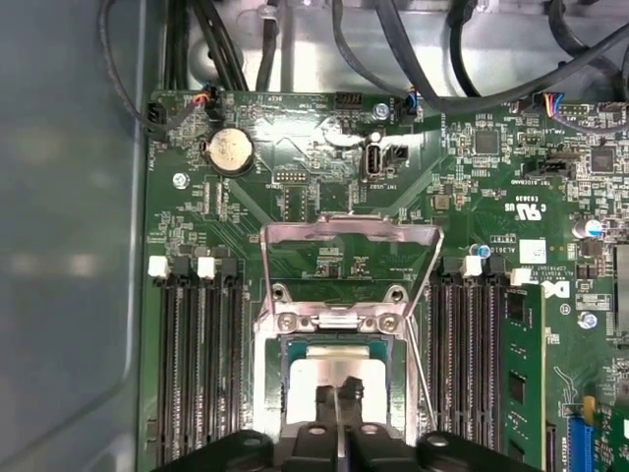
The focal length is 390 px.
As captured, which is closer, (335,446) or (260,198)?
(335,446)

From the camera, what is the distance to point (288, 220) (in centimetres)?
18.5

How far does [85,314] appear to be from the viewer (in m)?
0.139

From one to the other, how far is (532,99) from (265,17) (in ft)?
0.455

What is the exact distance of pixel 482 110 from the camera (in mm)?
190

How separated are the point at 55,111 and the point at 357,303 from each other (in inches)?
5.37

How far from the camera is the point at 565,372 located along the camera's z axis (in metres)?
0.185

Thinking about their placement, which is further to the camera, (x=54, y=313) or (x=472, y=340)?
(x=472, y=340)

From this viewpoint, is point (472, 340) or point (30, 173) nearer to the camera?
point (30, 173)

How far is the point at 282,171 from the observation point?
18.5cm

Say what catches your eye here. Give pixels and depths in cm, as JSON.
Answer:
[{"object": "cpu", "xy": [306, 379], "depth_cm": 17.3}]

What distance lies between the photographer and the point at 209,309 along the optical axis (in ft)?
0.583

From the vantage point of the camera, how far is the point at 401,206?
187 mm

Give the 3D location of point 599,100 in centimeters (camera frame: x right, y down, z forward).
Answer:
(15.2, -7.5, 20.4)

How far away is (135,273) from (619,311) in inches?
8.99

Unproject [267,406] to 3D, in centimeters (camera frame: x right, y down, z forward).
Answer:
(-2.1, 7.5, 17.7)

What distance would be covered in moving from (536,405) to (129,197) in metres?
0.192

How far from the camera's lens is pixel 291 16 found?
0.202m
